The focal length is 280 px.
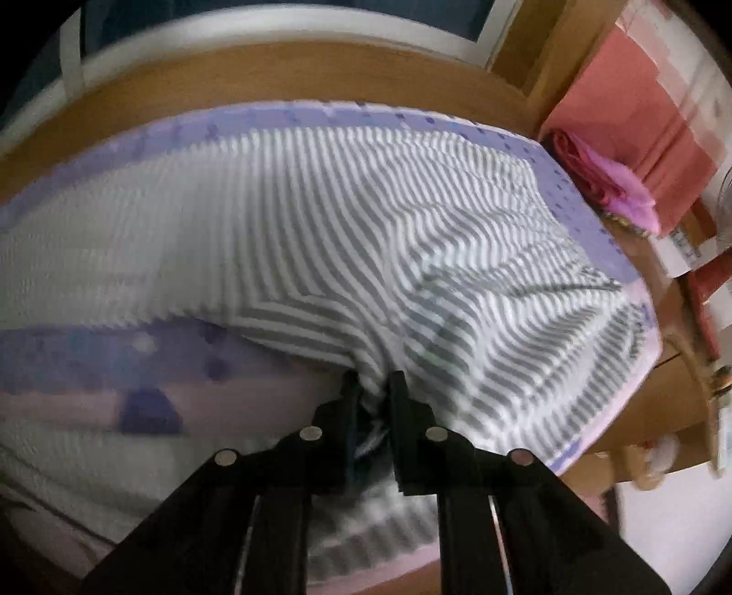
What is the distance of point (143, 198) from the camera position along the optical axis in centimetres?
15.1

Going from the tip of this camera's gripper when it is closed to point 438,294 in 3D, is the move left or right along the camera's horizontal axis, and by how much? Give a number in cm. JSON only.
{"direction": "right", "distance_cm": 3.8}

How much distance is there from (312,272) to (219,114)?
0.771 ft

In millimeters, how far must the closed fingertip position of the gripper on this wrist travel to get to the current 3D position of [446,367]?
38

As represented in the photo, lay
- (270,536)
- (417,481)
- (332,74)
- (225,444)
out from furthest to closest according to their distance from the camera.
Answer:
(332,74)
(225,444)
(417,481)
(270,536)

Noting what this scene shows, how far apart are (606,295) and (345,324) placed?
23.7 cm

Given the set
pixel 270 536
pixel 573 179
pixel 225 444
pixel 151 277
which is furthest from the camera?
pixel 573 179

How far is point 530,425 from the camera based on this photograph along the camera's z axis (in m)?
0.13

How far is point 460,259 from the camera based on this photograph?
0.17 metres

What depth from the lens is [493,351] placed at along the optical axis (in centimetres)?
14.6

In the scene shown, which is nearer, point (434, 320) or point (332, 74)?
point (434, 320)

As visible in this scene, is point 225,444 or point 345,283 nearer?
point 225,444

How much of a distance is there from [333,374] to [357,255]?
6.9 cm

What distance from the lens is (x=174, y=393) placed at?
10.7 centimetres

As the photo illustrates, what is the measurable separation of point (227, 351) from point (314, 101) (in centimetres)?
28.9

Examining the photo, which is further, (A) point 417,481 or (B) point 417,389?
(B) point 417,389

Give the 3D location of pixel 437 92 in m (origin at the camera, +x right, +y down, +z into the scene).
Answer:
(0.091, -0.288, 0.287)

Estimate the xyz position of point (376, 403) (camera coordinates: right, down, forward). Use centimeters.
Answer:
(0.3, 3.9, 11.1)

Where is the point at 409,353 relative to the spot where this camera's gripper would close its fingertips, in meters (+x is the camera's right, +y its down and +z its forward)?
(0.019, -0.014, 0.012)

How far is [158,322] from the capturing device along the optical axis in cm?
11.8

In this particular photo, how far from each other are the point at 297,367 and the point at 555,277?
0.679 feet

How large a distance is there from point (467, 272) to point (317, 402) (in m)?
0.12

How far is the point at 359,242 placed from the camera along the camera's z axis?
0.16 m

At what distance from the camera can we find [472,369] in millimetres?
131

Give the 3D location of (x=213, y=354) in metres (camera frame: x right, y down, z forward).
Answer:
(-0.076, 0.022, 0.121)

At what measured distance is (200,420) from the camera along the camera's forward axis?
10.6cm

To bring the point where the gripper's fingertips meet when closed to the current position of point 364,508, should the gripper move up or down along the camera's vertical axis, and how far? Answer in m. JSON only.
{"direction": "down", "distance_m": 0.047}
